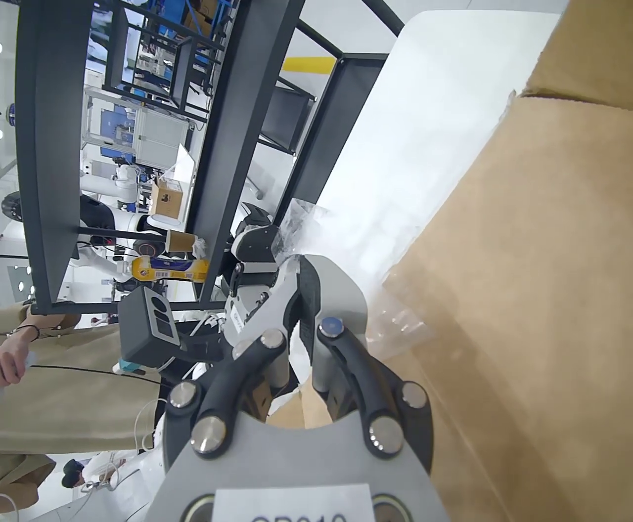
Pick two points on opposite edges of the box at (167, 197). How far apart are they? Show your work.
Physical size ≈ 17.3 cm
Opposite edges: (151, 194), (181, 200)
Apparent size = √((181 − 151)² + (200 − 194)²) = 31 px
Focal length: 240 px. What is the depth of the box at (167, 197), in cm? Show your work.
Distance from the camera = focal length × physical size / apparent size = 240 × 17.3 / 31 = 133.9 cm
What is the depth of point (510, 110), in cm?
10.0
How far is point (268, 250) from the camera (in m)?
0.243
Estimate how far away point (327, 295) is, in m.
0.093
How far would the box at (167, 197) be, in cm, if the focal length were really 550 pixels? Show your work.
Distance from the camera = focal length × physical size / apparent size = 550 × 17.3 / 31 = 306.9 cm
